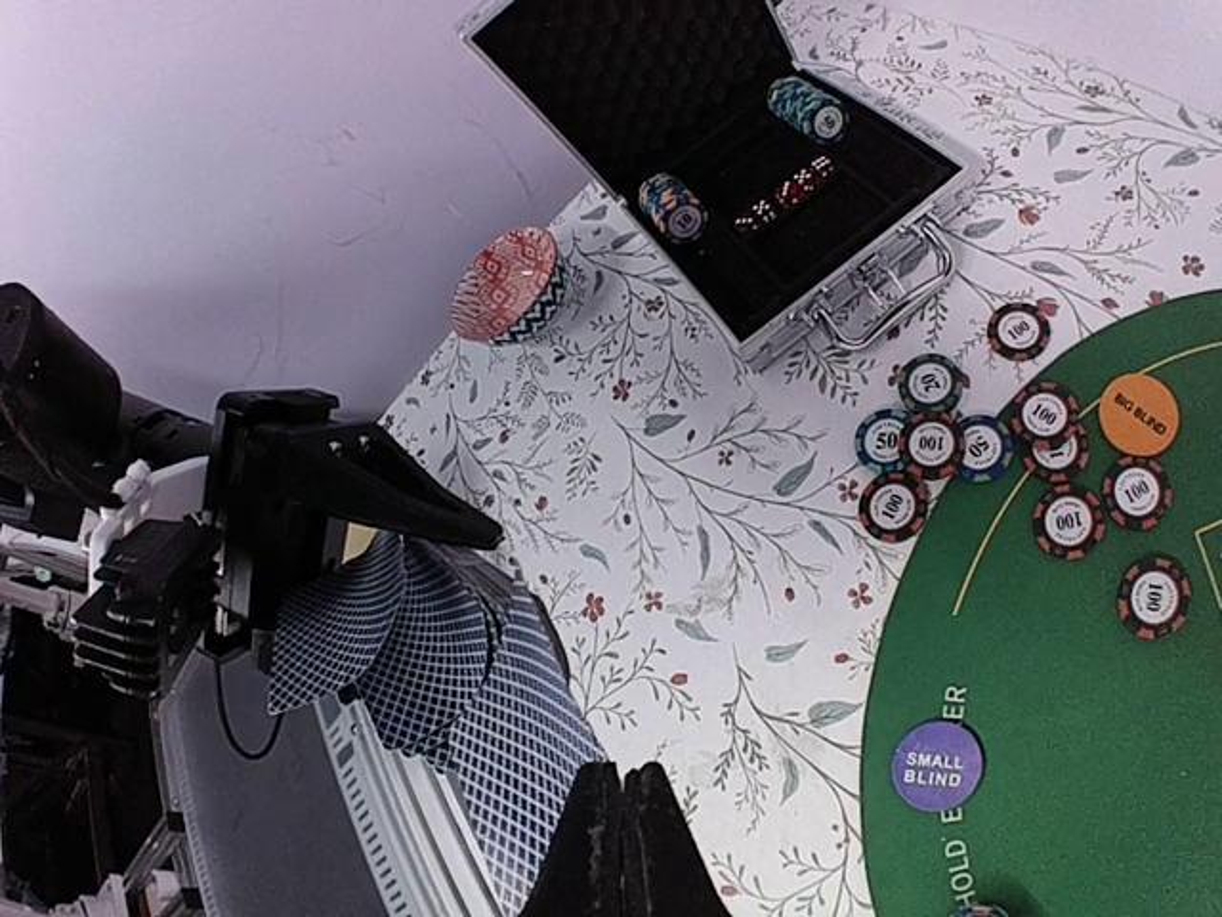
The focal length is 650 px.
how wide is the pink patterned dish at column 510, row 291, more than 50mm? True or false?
true
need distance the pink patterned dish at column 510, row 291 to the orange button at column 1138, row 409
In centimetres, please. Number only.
48.4
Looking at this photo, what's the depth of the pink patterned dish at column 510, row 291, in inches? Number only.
21.9
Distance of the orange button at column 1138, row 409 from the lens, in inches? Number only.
10.8
